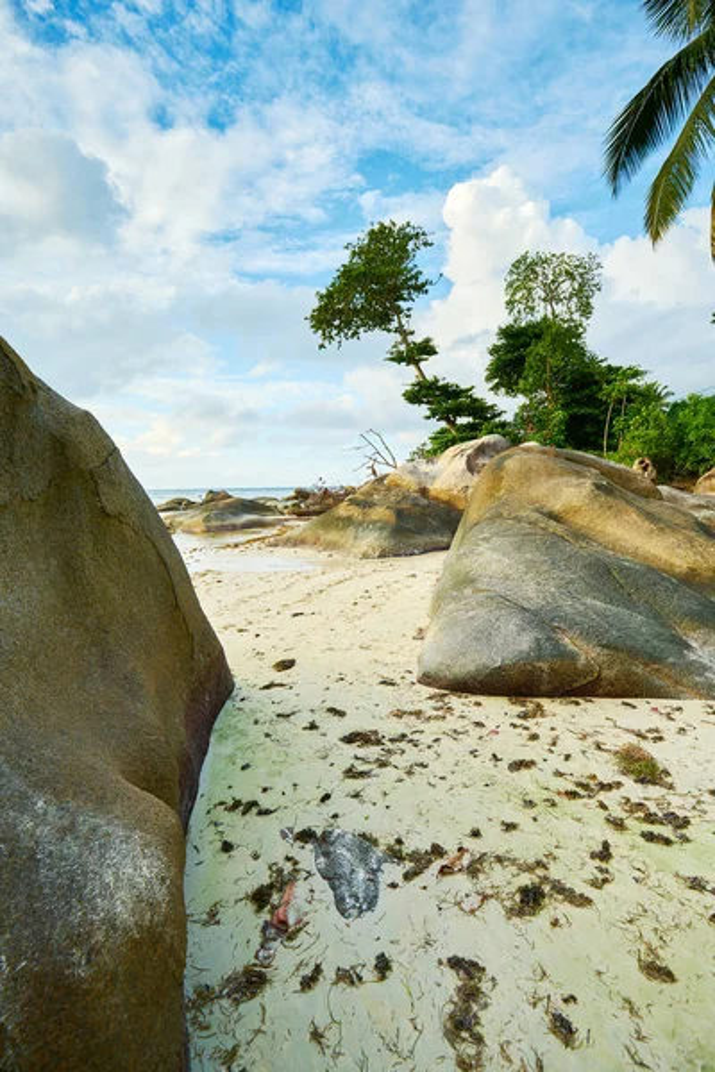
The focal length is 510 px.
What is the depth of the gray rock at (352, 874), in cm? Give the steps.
Opposite edges: (348, 831), (348, 919)
True size ≈ 31.8 cm
Size in pixels = 919 - 831 = 88 px
Depth = focal length × true size / size in pixels = 510 × 31.8 / 88 = 184.3 cm
